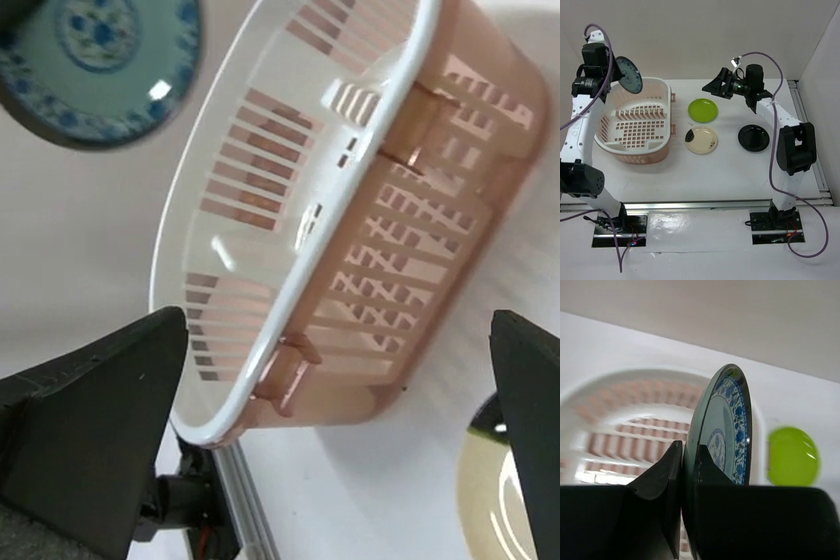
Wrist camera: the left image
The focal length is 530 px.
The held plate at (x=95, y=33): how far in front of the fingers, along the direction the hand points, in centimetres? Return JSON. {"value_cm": 22.4}
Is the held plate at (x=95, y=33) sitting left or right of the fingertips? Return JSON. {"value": "left"}
